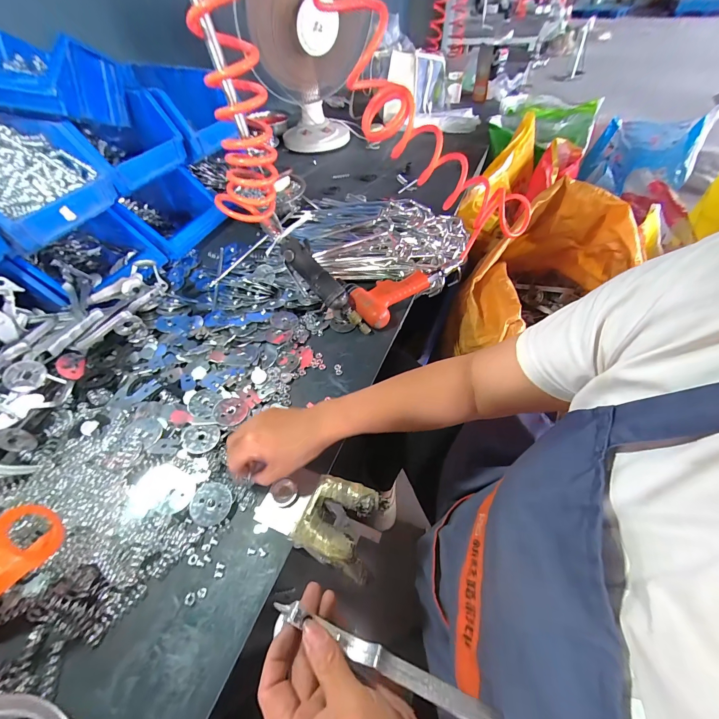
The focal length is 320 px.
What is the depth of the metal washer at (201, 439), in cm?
43.1
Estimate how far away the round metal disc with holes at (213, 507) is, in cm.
38.1
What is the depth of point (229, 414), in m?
0.453
